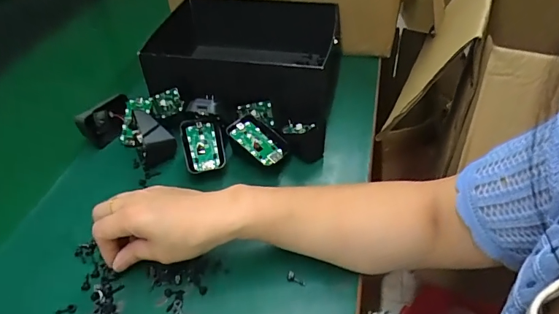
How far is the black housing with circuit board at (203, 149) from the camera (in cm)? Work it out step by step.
Edges: (199, 118), (208, 171)
Physical span ≈ 6.1 cm
Span in pixels = sqrt((208 - 199)^2 + (171 - 118)^2) = 54 px
Focal length ≈ 420 px
Depth = focal length * physical span / span in pixels = 420 * 6.1 / 54 = 47.4 cm
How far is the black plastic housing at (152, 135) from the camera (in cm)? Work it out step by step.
Edges: (136, 110), (153, 167)
Physical span ≈ 7.0 cm
Span in pixels = sqrt((153 - 136)^2 + (167 - 110)^2) = 59 px
Depth = focal length * physical span / span in pixels = 420 * 7.0 / 59 = 49.8 cm
